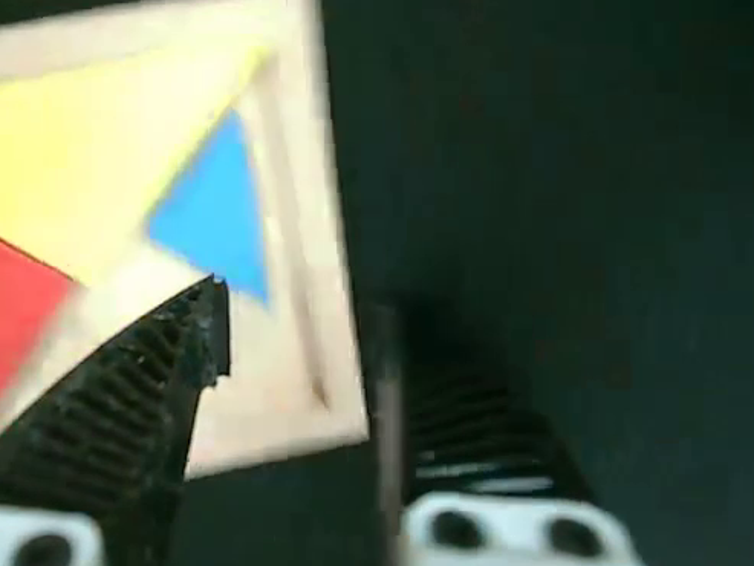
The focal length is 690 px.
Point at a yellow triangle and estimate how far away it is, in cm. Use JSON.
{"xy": [58, 159], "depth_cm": 15.8}
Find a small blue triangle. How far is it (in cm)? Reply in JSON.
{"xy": [207, 221], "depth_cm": 16.9}
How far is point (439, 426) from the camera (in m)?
0.09
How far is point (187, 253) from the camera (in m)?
0.17
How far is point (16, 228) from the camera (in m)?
0.16
